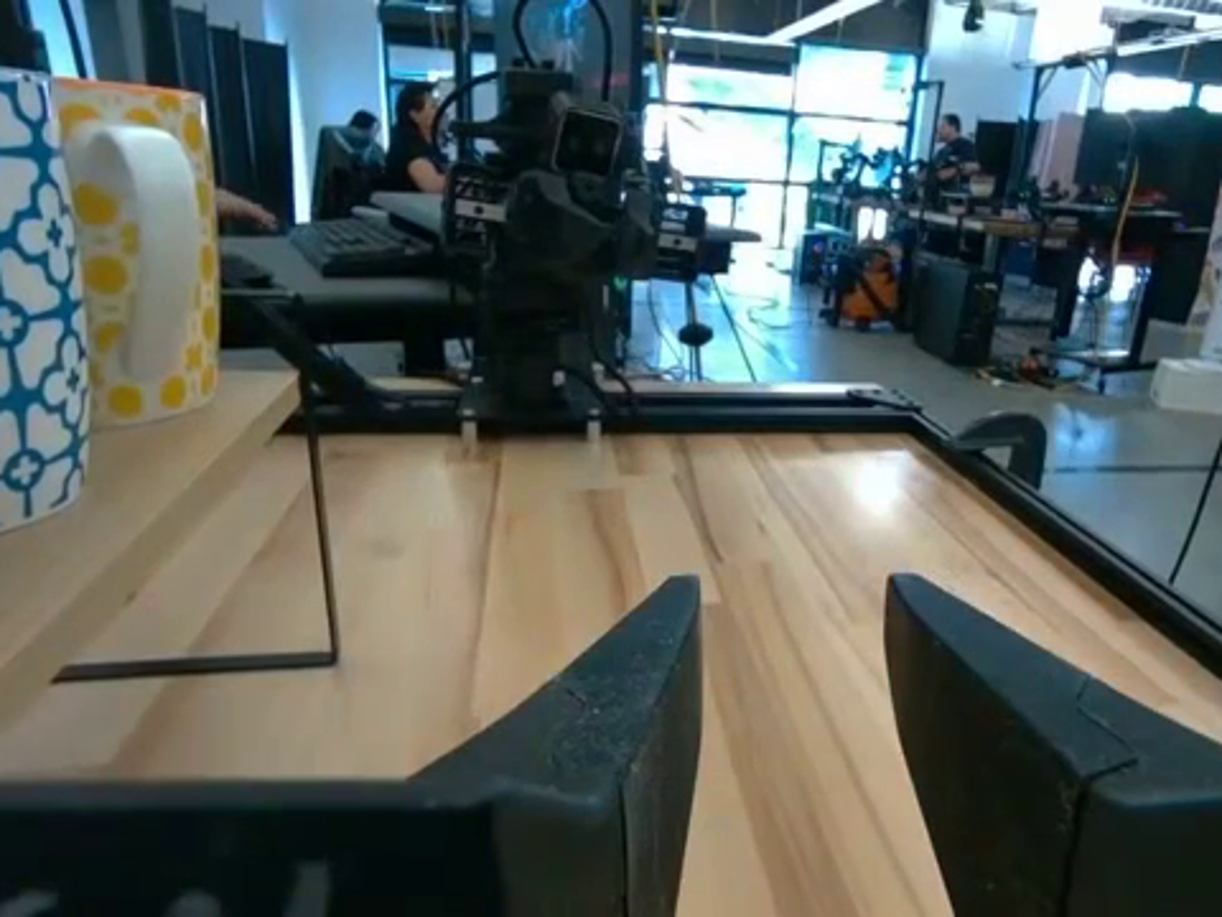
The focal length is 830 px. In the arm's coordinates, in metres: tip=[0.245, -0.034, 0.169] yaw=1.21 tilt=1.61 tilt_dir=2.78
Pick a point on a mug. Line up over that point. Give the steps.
Mug: pixel (3, 419)
Going straight down, the gripper lands: below the picture
Gap right in the picture ≈ -0.178 m
Gap up in the picture ≈ 0.088 m
Picture right, in the arm's axes = (cos(yaw), sin(yaw)) = (cos(1.21), sin(1.21)) = (0.353, 0.936)
Picture up, in the arm's axes = (-sin(yaw), cos(yaw)) = (-0.936, 0.353)
Move = gap right · picture right + gap up · picture up = -0.178 · (0.353, 0.936) + 0.088 · (-0.936, 0.353) = (-0.145, -0.136) m
Target = tip + move = (0.245, -0.034) + (-0.145, -0.136) = (0.100, -0.170) m
Distance to move = √((-0.145)² + (-0.136)²) = 0.199 m
Lined up already (within 0.02 m)? 0.199 ≥ 0.02, so no
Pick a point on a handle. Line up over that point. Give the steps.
Handle: pixel (128, 156)
Going straight down, the gripper lands: below the picture
Gap right in the picture ≈ -0.182 m
Gap up in the picture ≈ 0.149 m
Picture right, in the arm's axes = (cos(yaw), sin(yaw)) = (cos(1.21), sin(1.21)) = (0.353, 0.936)
Picture up, in the arm's axes = (-sin(yaw), cos(yaw)) = (-0.936, 0.353)
Move = gap right · picture right + gap up · picture up = -0.182 · (0.353, 0.936) + 0.149 · (-0.936, 0.353) = (-0.204, -0.118) m
Target = tip + move = (0.245, -0.034) + (-0.204, -0.118) = (0.041, -0.152) m
Distance to move = √((-0.204)² + (-0.118)²) = 0.236 m
Lined up already (within 0.02 m)? 0.236 ≥ 0.02, so no
